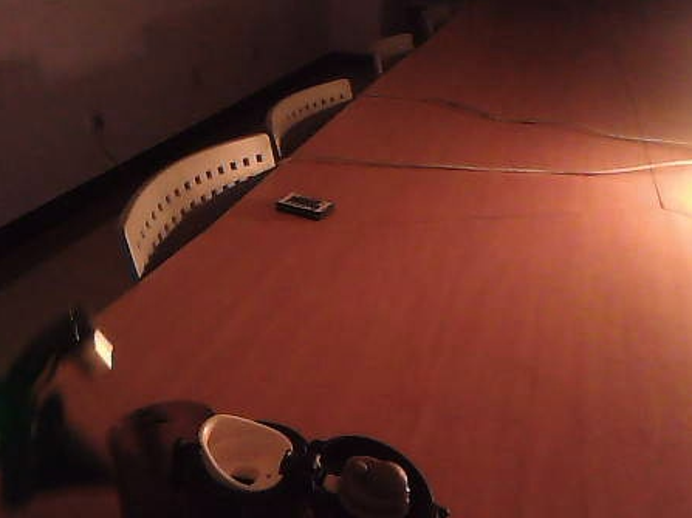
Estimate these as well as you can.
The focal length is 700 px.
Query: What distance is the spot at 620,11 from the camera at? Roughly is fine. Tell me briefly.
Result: Depth: 3.5 meters.
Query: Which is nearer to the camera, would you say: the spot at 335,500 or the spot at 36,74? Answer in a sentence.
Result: Pretty sure it's the spot at 335,500.
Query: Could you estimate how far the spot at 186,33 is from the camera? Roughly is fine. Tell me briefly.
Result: Roughly 3.8 meters from the viewpoint.
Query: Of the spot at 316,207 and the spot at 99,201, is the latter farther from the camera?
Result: yes
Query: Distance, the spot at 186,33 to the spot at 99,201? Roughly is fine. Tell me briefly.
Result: About 1.1 meters, straight-line.
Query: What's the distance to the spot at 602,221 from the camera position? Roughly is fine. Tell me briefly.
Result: 1.2 meters.
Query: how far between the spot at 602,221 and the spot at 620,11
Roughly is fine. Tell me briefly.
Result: Estimated: 2.8 meters.
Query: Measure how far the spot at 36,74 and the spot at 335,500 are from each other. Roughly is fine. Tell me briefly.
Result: Straight line: 2.8 meters.
